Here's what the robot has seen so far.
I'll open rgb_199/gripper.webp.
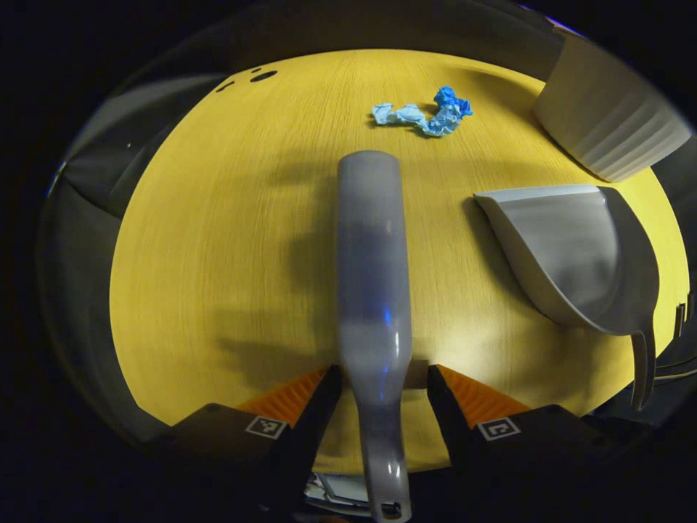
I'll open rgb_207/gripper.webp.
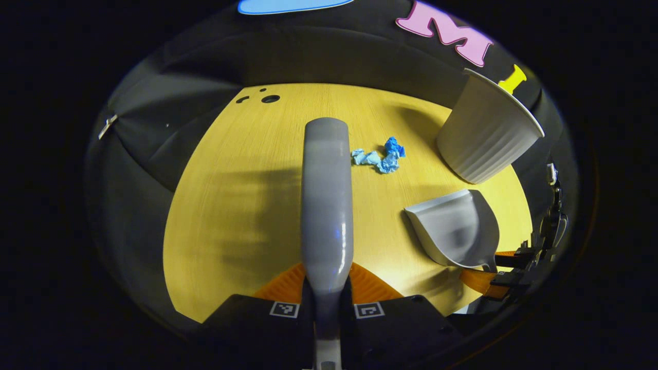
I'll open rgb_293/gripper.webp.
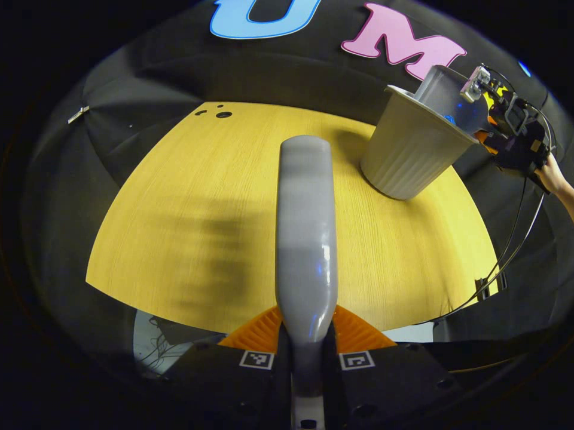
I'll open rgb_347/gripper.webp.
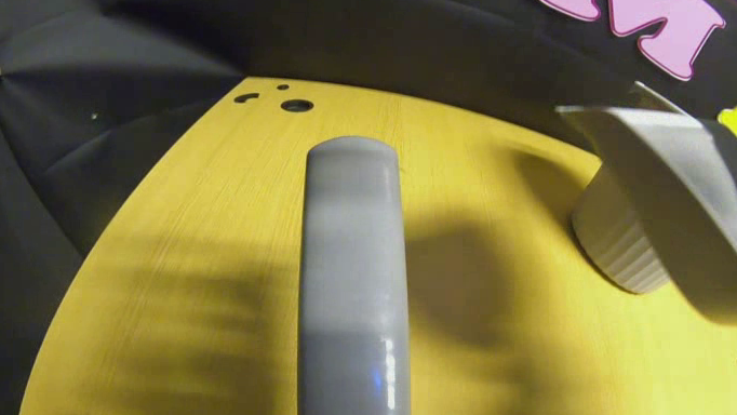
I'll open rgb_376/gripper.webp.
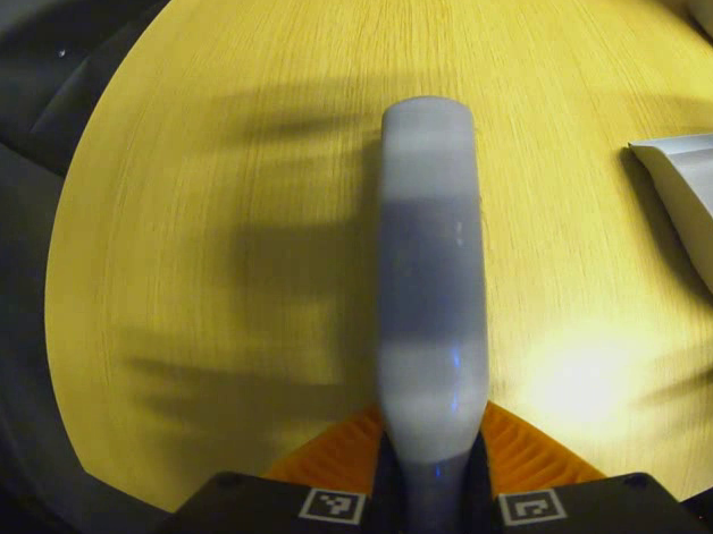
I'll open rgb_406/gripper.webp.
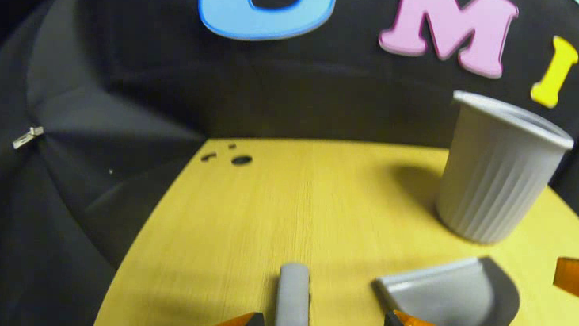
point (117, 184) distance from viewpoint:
25.3 inches
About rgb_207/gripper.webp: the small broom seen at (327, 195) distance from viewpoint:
4.5 inches
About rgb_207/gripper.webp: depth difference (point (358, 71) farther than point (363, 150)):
4.5 inches
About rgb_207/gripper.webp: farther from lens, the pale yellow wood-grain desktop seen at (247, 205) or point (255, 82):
Point (255, 82)
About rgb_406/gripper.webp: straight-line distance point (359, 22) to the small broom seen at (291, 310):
24.4 inches
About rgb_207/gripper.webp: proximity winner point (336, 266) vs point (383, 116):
Point (336, 266)
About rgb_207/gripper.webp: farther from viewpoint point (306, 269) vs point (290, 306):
Point (306, 269)
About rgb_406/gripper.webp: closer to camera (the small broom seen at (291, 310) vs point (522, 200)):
The small broom seen at (291, 310)
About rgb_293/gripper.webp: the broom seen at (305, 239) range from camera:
4.5 inches
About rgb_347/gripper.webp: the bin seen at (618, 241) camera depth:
13.9 inches
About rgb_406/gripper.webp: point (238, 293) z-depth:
11.8 inches
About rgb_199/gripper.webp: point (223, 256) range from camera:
6.7 inches
